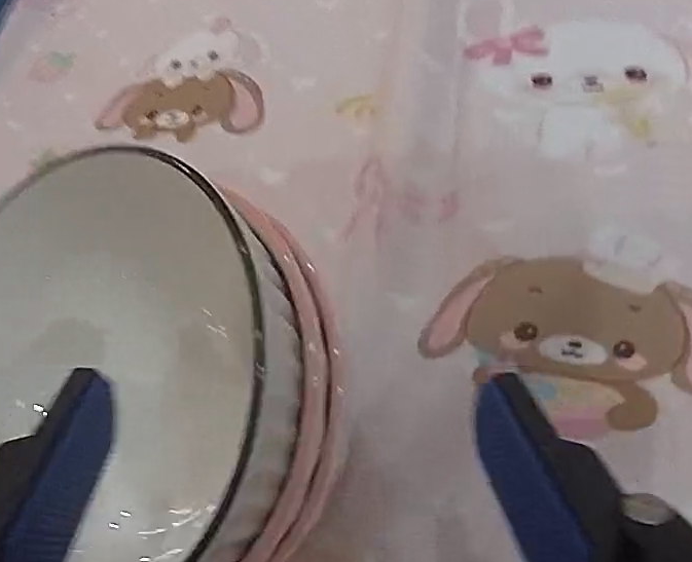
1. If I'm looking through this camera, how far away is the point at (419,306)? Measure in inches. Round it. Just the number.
8
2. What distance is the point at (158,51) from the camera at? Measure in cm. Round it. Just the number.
29
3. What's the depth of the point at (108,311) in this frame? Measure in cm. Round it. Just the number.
16
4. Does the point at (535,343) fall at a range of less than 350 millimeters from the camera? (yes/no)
Yes
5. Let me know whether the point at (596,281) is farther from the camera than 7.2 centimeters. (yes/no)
Yes
